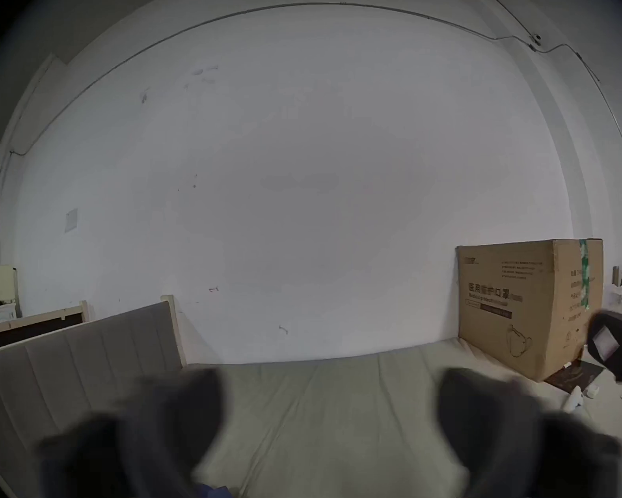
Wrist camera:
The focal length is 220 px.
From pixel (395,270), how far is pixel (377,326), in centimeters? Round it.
29 cm
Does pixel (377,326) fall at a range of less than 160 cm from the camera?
yes
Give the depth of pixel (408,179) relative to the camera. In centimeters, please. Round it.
106 cm
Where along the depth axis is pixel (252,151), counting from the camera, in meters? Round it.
1.09 m
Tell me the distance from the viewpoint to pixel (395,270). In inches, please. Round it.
41 in
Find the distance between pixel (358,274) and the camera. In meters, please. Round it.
1.04 m
